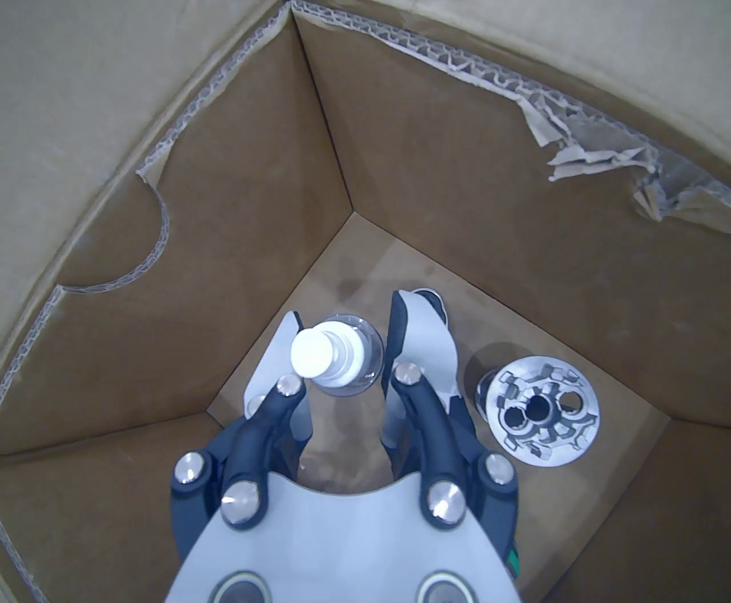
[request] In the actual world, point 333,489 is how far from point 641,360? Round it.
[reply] Roughly 22 cm
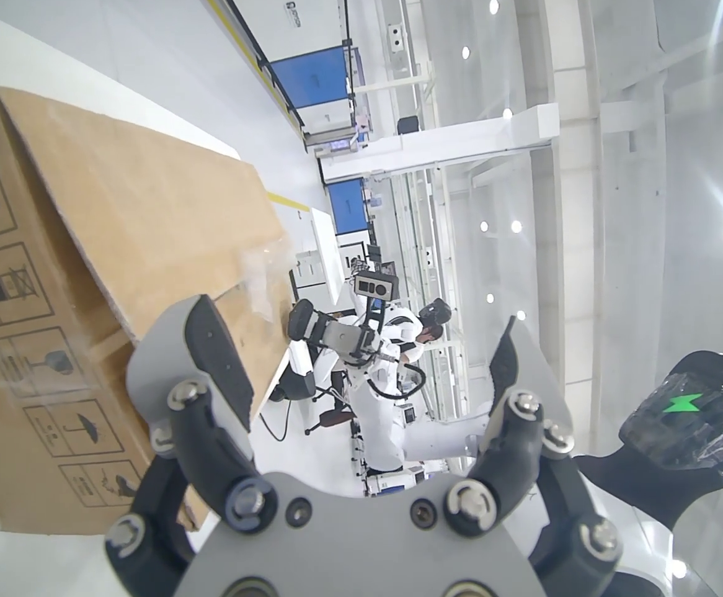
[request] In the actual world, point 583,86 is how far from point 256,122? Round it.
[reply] Roughly 434 cm
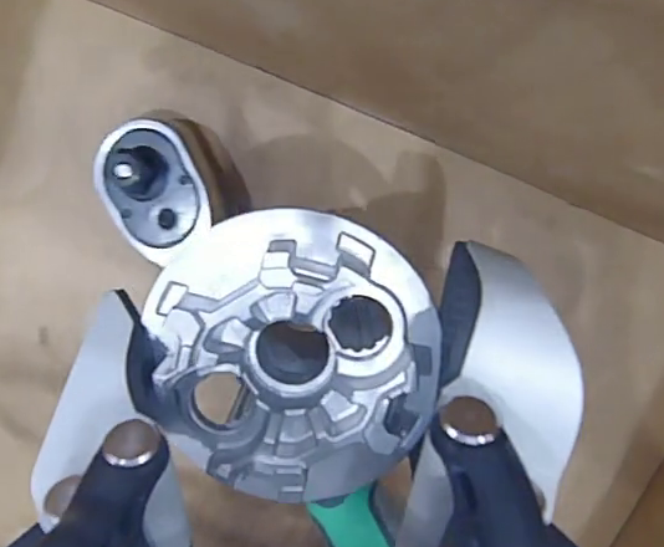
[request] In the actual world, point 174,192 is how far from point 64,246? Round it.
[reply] Roughly 5 cm
